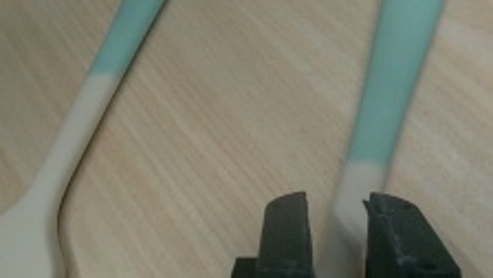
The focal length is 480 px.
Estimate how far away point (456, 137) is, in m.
0.126
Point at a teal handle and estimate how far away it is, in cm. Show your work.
Position in the image: (399, 67)
Endpoints: (376, 42), (425, 54)
Size in the image = sqrt((425 - 376)^2 + (54 - 42)^2) = 50 px
True size ≈ 1.4 cm
Distance = focal length * true size / size in the image = 480 * 1.4 / 50 = 13.4 cm
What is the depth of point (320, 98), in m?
0.132
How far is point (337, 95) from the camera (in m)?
0.132
